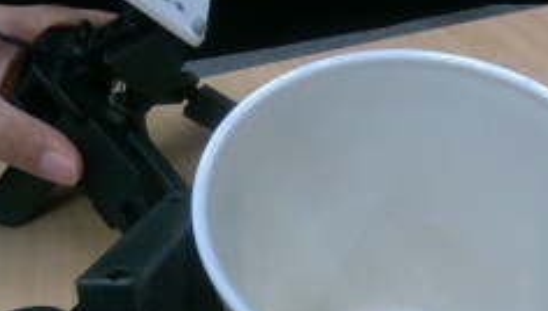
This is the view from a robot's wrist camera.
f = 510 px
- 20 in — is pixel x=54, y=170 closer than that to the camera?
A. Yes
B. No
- A
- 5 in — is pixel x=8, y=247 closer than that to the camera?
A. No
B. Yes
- A
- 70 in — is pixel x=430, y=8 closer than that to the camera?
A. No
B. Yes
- B
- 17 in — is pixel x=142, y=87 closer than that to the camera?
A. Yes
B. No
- A
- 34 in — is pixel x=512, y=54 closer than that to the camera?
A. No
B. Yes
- B
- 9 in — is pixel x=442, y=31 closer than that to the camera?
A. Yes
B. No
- B
